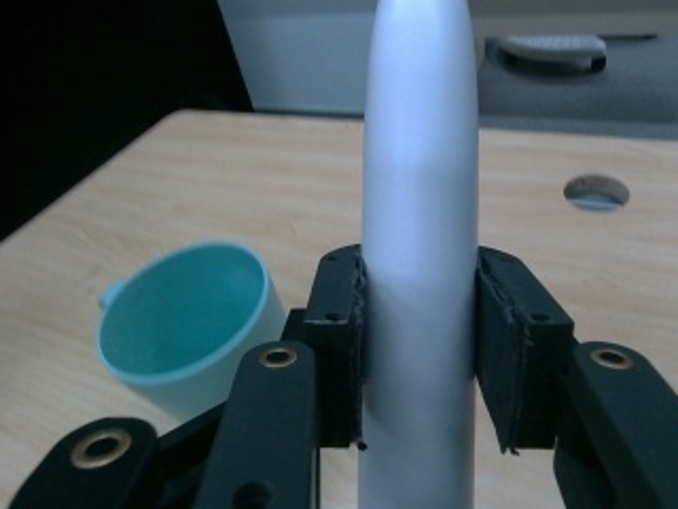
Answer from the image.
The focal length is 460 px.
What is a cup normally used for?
It is used for holding drinks.
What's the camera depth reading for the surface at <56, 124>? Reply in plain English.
Depth: 43.7 in.
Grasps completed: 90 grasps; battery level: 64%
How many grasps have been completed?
90 grasps
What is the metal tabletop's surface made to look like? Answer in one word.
Wood
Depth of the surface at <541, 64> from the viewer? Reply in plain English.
About 66.5 in.
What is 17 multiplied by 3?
It is 51.
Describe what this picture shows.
A black robotic gripper holds a smooth, pale upright object above a light wooden table, with a teal cup nearby.
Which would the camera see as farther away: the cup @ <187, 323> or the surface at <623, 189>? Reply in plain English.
the surface at <623, 189>
